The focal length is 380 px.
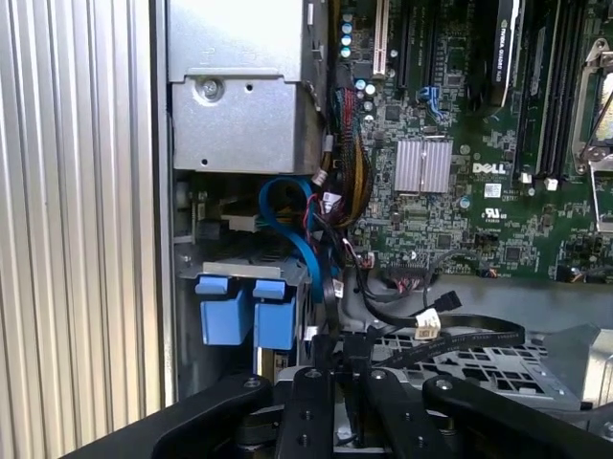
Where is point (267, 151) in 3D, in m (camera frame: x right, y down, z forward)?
(-0.019, -0.040, 0.186)

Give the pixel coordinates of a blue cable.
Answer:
(303, 246)

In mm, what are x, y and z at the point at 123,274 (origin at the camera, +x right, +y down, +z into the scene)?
(-189, 43, 387)

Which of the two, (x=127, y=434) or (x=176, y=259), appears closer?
(x=127, y=434)

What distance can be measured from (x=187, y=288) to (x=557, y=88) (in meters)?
0.30

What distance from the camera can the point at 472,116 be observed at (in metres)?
0.30

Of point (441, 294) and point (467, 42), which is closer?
point (467, 42)

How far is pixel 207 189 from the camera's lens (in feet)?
0.74

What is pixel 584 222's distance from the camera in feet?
1.01

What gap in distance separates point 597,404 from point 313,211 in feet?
0.75

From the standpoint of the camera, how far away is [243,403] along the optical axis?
0.10 meters

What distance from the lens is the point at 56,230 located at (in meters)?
0.39

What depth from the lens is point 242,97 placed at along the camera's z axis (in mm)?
183

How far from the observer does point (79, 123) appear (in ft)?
1.21

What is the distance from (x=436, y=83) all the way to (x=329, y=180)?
0.12 meters

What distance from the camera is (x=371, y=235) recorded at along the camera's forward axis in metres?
0.33

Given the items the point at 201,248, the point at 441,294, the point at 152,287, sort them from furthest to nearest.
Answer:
the point at 152,287 > the point at 441,294 > the point at 201,248

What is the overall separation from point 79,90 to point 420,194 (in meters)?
0.34
